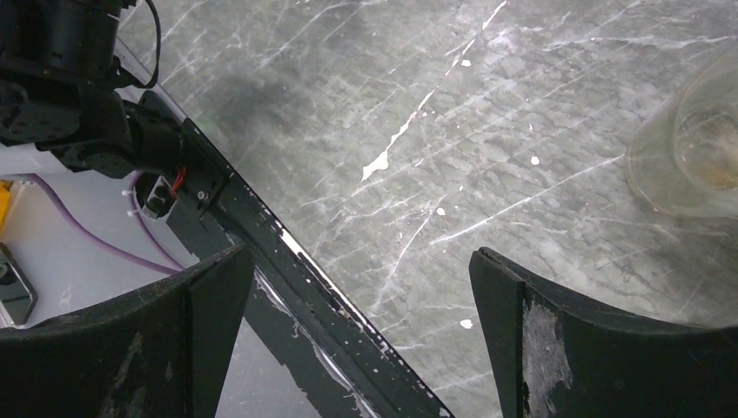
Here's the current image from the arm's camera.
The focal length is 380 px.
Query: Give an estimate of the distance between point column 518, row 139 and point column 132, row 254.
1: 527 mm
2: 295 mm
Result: 1: 527 mm
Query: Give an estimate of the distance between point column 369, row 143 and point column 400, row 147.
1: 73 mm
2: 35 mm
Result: 2: 35 mm
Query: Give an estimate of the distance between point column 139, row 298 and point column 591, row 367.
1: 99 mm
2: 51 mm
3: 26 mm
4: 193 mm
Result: 1: 99 mm
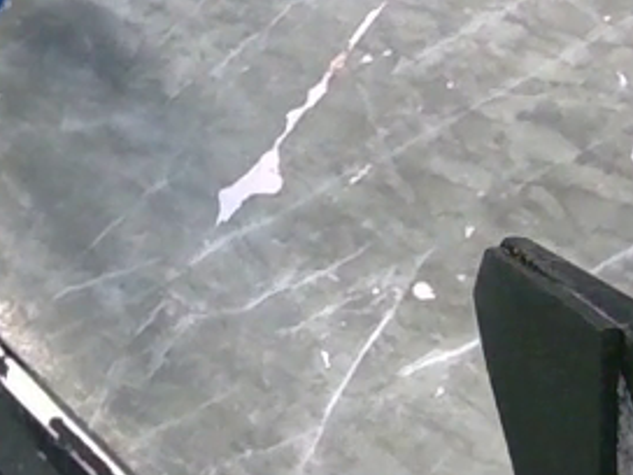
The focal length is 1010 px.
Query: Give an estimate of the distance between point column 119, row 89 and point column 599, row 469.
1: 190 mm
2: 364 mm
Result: 2: 364 mm
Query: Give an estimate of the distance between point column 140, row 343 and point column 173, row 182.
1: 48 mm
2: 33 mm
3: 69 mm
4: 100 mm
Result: 3: 69 mm
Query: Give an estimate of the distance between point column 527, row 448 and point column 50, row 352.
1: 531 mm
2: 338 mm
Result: 2: 338 mm
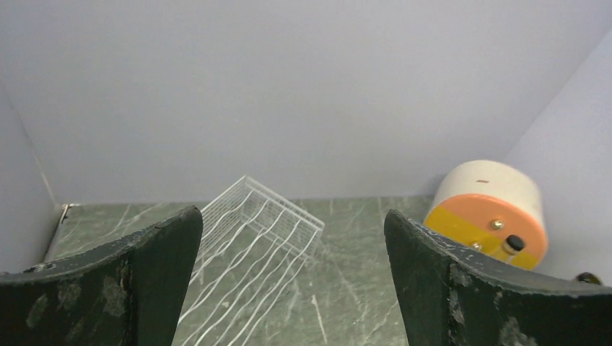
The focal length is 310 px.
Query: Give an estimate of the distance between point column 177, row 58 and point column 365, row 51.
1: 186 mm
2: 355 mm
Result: 2: 355 mm
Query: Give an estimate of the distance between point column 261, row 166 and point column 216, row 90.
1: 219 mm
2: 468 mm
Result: 1: 219 mm
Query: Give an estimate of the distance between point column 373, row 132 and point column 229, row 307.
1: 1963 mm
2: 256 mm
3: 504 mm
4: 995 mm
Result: 3: 504 mm
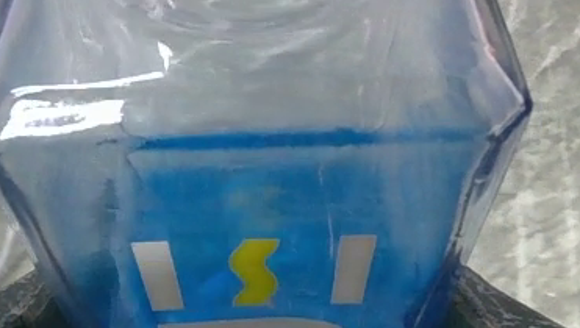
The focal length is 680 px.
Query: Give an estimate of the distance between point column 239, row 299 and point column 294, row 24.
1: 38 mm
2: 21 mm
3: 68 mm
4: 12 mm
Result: 1: 38 mm
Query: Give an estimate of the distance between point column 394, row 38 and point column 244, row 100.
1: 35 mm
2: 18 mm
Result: 2: 18 mm
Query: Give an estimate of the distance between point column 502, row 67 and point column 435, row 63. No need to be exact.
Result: 7 mm
